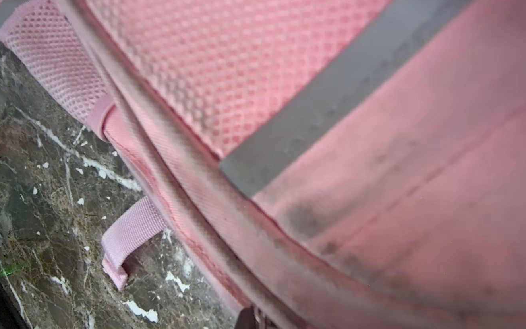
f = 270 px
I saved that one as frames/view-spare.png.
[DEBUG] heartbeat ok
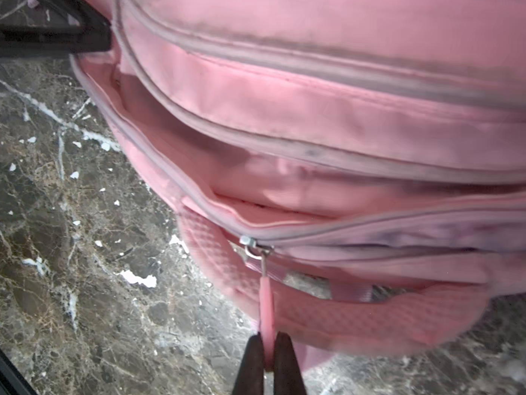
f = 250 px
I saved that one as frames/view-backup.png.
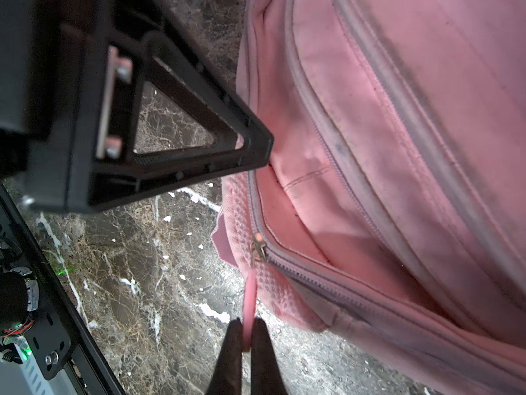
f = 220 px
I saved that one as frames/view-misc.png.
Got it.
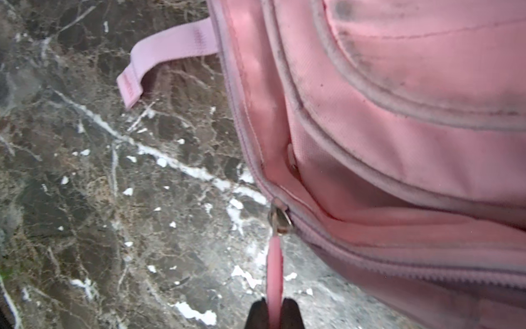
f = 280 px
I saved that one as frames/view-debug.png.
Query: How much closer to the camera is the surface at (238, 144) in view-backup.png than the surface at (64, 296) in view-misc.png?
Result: 13.8 centimeters.
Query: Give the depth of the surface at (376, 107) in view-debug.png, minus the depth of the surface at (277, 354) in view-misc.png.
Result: -6.9 centimeters.
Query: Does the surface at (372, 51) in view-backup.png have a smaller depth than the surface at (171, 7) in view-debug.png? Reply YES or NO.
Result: YES.
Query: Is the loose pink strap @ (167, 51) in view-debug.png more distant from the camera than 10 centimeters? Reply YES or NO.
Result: YES.
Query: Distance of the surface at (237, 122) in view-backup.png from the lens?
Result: 10.8 centimeters.
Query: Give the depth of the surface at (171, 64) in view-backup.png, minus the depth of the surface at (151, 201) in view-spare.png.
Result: -3.7 centimeters.
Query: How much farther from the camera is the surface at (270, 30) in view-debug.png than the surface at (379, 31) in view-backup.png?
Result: 2.8 centimeters.
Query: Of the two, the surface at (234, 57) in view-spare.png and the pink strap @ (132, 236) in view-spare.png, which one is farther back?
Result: The pink strap @ (132, 236) in view-spare.png.
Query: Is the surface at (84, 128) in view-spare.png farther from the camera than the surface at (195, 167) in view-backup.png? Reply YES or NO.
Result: YES.
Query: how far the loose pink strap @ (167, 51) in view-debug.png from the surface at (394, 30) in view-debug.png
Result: 15.3 centimeters.
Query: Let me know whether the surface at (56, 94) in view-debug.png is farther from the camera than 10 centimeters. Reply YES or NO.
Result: YES.
